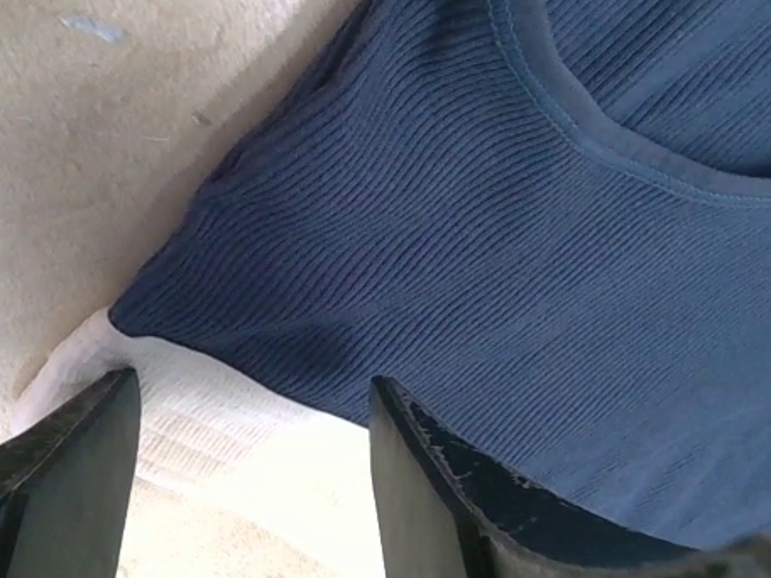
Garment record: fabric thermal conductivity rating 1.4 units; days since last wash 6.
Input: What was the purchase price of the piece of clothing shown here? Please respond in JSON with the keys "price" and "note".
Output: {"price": null, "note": "The purchase price cannot be determined from the photo."}
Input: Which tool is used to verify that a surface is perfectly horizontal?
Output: A spirit level.
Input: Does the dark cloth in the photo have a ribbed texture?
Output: Yes, the dark cloth has a ribbed texture.
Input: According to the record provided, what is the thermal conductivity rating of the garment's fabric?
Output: The record gives the fabric's thermal conductivity rating as 1.4 units.
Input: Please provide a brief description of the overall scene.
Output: A navy ribbed garment with a white section lies on a pale tan surface that bears a few marks. Two dark gripper fingers are visible along the lower part of the view, close to the cloth.
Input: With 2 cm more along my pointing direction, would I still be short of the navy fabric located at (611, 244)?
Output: Yes.
